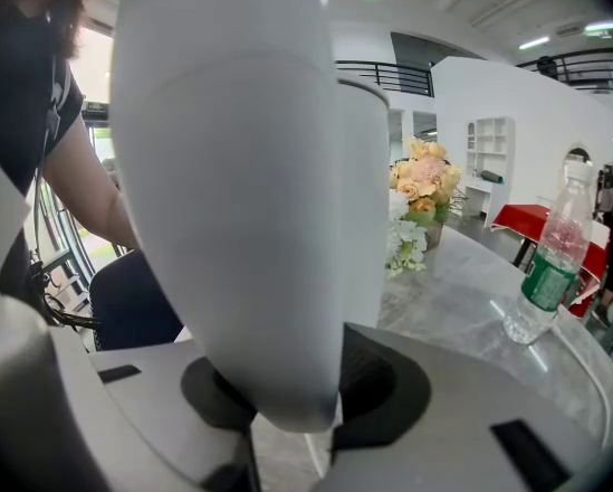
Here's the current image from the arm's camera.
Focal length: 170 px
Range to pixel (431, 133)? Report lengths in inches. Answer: 126.1 inches
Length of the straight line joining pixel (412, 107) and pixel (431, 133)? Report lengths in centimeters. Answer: 83.5 centimeters
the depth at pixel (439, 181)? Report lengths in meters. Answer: 0.203 meters
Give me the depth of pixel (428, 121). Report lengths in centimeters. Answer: 310.4 centimeters
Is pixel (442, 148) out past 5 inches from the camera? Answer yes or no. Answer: yes
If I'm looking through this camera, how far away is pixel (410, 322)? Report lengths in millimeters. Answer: 203 millimeters
